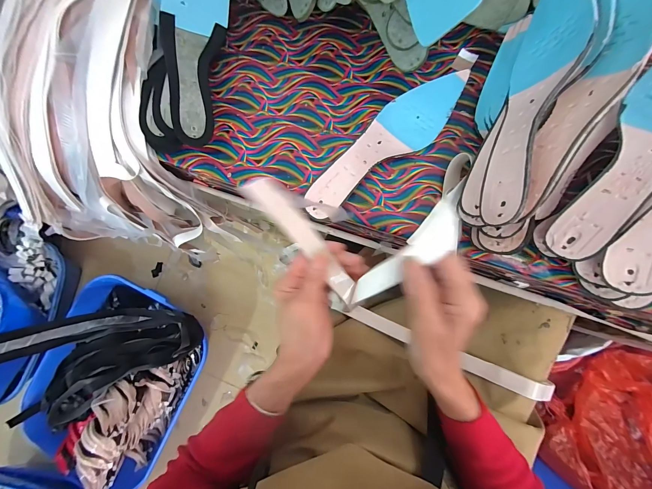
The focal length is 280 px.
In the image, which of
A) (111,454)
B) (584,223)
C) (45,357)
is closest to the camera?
(584,223)

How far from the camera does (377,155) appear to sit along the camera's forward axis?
35.7 cm

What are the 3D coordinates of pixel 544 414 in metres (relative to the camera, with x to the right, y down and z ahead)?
(0.634, 0.494, 0.799)

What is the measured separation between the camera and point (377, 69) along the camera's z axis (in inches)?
15.25

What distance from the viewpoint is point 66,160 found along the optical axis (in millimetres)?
390

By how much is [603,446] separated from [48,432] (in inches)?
66.02

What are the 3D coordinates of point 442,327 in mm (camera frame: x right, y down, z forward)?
(98, 70, 232)

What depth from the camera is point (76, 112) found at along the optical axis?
1.168 ft

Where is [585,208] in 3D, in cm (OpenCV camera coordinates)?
(27.2, -3.8, 28.8)

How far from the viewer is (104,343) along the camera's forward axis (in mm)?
872

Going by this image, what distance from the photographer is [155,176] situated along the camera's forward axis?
1.366 ft

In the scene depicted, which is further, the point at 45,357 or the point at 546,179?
the point at 45,357

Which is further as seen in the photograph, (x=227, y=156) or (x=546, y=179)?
(x=227, y=156)

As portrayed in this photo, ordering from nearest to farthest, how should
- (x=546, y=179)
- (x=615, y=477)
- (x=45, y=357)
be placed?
1. (x=546, y=179)
2. (x=615, y=477)
3. (x=45, y=357)

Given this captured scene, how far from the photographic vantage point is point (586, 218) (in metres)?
0.288

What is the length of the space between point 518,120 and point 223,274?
1.060 m

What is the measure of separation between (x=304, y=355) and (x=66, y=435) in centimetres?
121.2

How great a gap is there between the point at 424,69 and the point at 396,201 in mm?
193

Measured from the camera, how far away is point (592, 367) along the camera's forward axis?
749mm

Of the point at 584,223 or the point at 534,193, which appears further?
the point at 584,223

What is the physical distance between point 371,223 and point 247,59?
1.026 feet

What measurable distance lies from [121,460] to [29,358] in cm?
49.0

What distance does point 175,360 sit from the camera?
880mm
